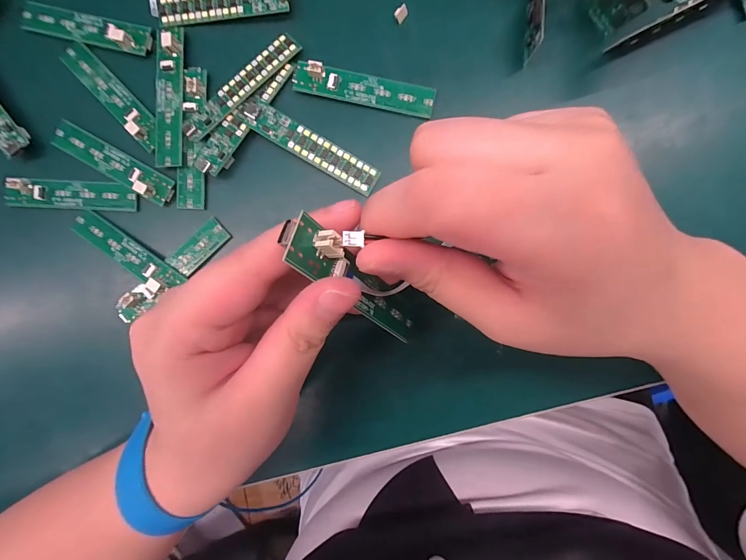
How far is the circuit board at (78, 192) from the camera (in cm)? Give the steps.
Edges: (4, 192), (137, 198)
True size ≈ 8.1 cm
Apparent size = √((137 - 4)² + (198 - 192)²) = 133 px
Focal length ≈ 330 px
Depth = focal length × true size / apparent size = 330 × 8.1 / 133 = 20.1 cm
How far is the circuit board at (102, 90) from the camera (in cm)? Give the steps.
Edges: (67, 46), (154, 139)
True size ≈ 7.7 cm
Apparent size = √((154 - 67)² + (139 - 46)²) = 127 px
Depth = focal length × true size / apparent size = 330 × 7.7 / 127 = 20.0 cm
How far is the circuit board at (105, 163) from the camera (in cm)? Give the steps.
Edges: (54, 131), (172, 196)
True size ≈ 8.1 cm
Apparent size = √((172 - 54)² + (196 - 131)²) = 135 px
Depth = focal length × true size / apparent size = 330 × 8.1 / 135 = 19.8 cm
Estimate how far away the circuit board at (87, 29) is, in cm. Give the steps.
Edges: (20, 14), (152, 43)
True size ≈ 8.0 cm
Apparent size = √((152 - 20)² + (43 - 14)²) = 135 px
Depth = focal length × true size / apparent size = 330 × 8.0 / 135 = 19.6 cm
